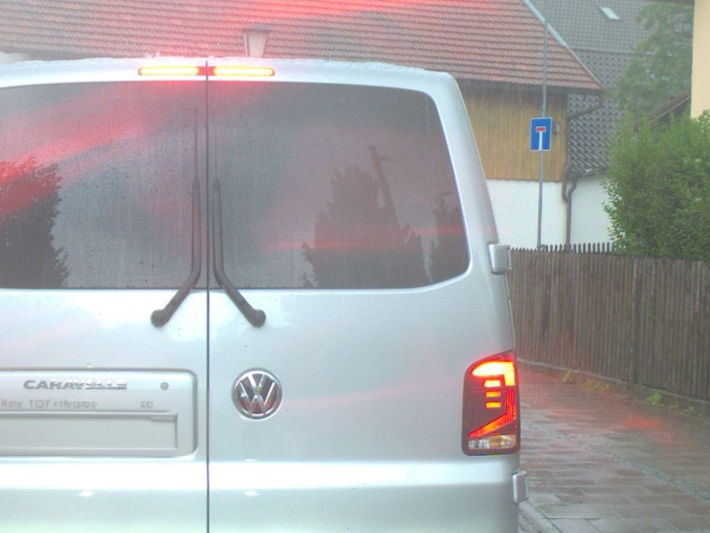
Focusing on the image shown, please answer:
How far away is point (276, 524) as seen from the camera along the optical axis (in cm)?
594

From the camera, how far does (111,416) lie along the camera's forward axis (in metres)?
5.93

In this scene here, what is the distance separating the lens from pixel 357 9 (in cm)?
5109

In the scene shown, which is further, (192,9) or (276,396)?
(192,9)

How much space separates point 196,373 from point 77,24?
135 ft

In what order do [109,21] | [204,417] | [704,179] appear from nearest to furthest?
[204,417] → [704,179] → [109,21]

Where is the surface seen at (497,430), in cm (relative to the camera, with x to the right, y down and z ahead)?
(39, 45, 604)

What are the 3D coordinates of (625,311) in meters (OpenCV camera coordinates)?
(2.20, 0.36, 18.01)

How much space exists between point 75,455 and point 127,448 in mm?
140

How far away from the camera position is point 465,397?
604cm

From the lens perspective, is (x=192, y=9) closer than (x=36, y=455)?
No

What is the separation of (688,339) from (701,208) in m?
0.99

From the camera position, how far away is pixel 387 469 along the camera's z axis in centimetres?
601

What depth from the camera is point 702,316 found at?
53.5ft

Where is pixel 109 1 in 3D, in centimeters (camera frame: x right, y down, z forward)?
(-538, -576, 4786)

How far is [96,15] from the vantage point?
47.1 meters

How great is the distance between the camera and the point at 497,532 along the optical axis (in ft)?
19.7

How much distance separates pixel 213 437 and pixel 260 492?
0.19 m

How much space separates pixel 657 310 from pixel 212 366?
11.6m

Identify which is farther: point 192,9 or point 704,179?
point 192,9

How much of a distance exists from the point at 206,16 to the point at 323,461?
43.1 meters

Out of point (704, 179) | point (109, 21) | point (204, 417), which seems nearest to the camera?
point (204, 417)

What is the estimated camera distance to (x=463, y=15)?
52.7 meters
